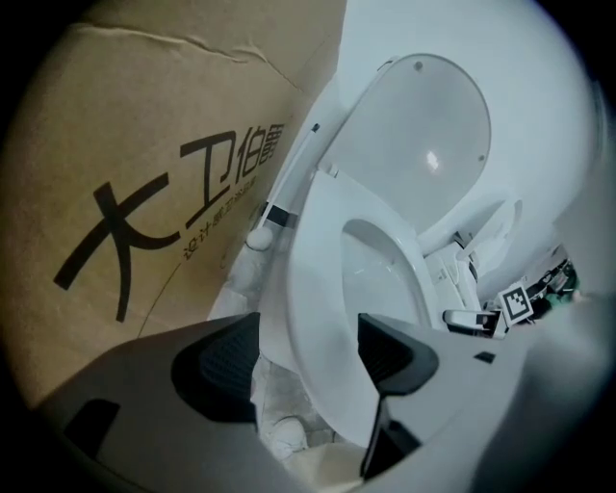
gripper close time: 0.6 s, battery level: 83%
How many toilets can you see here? One
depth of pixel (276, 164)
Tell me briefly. 378 mm, roughly.
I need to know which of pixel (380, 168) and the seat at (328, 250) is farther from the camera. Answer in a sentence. It would be pixel (380, 168).
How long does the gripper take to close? The gripper takes 0.6 s to close.
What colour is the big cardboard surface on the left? Brown
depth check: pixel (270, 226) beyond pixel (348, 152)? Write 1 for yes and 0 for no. 1
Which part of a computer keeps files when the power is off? The storage drive
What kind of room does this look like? A bathroom
